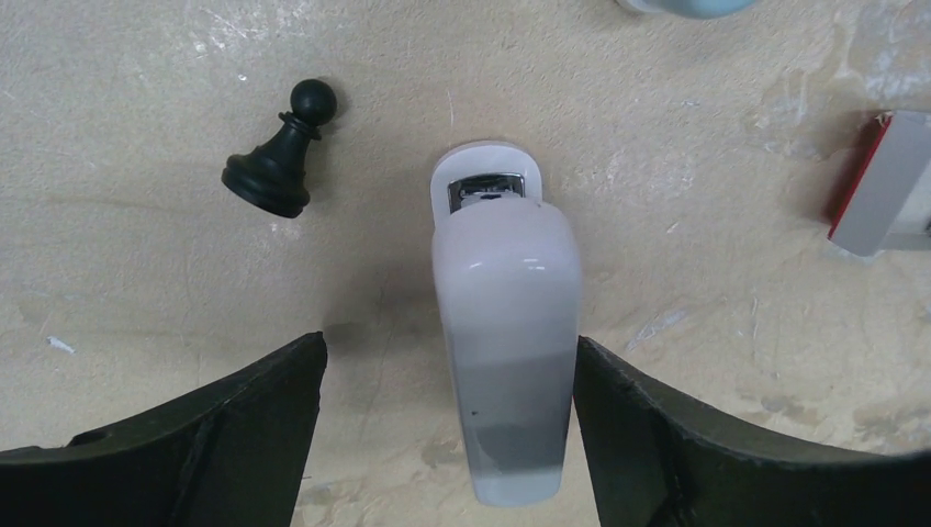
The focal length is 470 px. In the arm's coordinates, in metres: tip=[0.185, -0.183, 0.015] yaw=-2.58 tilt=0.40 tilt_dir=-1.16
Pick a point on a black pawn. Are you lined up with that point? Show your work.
Black pawn: at (262, 175)
Where the gripper would land: (447, 345)
Offset right in the picture ~ -0.043 m
Offset up in the picture ~ 0.058 m
Picture right, in the arm's axes = (cos(yaw), sin(yaw)) = (cos(-2.58), sin(-2.58)) = (-0.846, -0.533)
Picture up, in the arm's axes = (-sin(yaw), cos(yaw)) = (0.533, -0.846)
Move = offset right * picture right + offset up * picture up = -0.043 * (-0.846, -0.533) + 0.058 * (0.533, -0.846) = (0.067, -0.026) m
Target = tip + move = (0.185, -0.183) + (0.067, -0.026) = (0.252, -0.209) m
Length of the move = sqrt(0.067**2 + (-0.026)**2) = 0.072 m
Lined up (within 0.02 m)? 0.072 >= 0.02, so no
